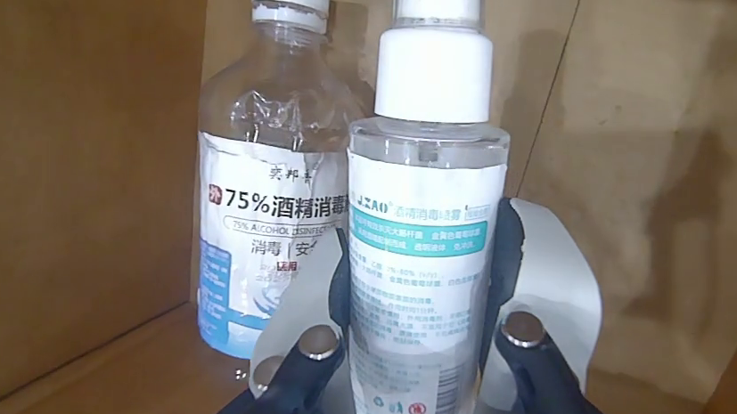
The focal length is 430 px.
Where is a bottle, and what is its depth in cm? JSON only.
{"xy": [427, 165], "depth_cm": 8.6}
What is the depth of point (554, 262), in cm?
8.7
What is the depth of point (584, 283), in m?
0.085
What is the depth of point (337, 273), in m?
0.104
